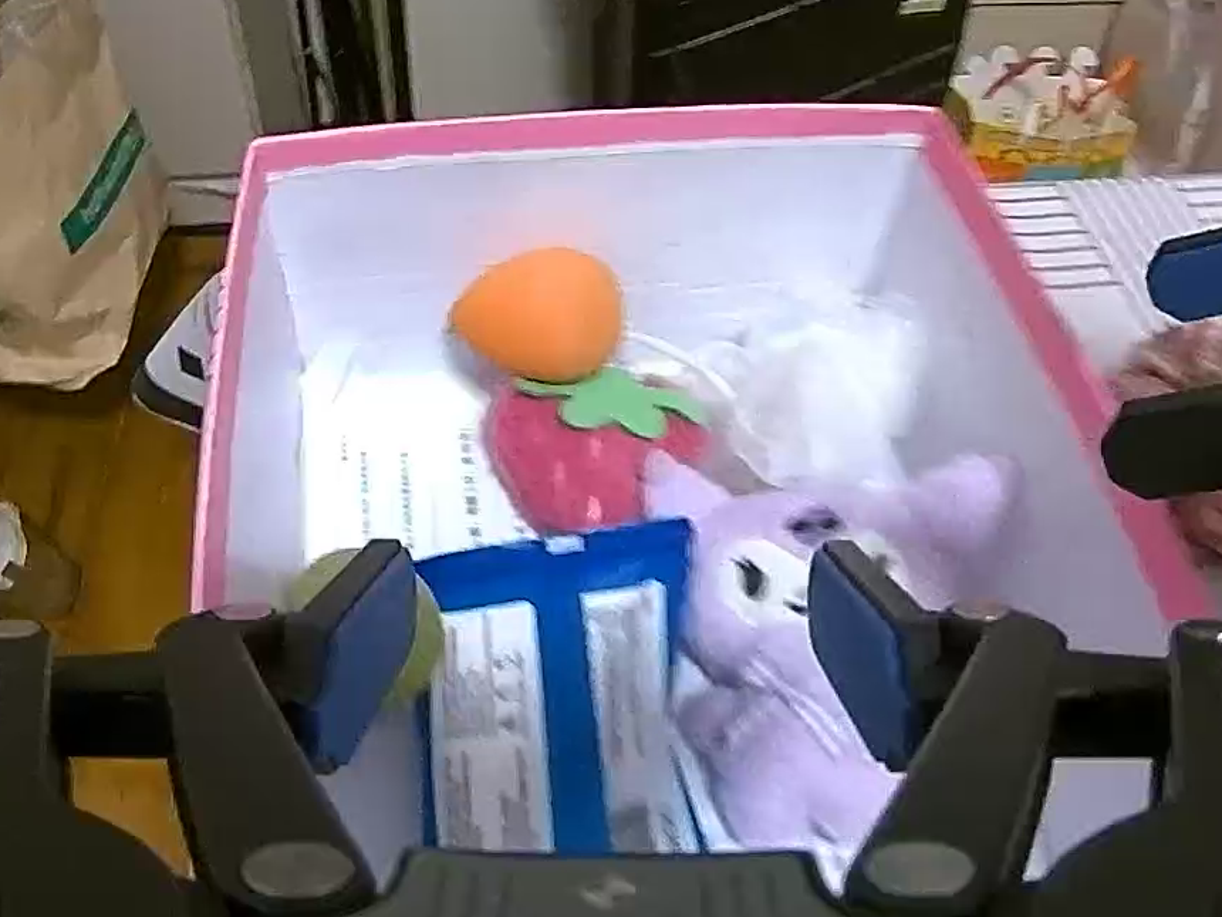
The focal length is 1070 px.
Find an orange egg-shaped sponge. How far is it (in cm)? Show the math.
Location: (537, 313)
Edges: (448, 314), (624, 314)
Apparent span = 624 - 448 = 176 px
Actual span ≈ 5.3 cm
Depth = focal length × actual span / apparent span = 1070 × 5.3 / 176 = 32.2 cm
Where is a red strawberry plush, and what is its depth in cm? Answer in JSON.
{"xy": [577, 455], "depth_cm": 30.5}
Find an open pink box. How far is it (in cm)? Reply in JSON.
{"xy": [1060, 349], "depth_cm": 24.7}
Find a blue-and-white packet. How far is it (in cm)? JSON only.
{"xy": [549, 690], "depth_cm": 26.8}
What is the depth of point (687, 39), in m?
0.898
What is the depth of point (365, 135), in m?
0.288
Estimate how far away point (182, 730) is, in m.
0.079
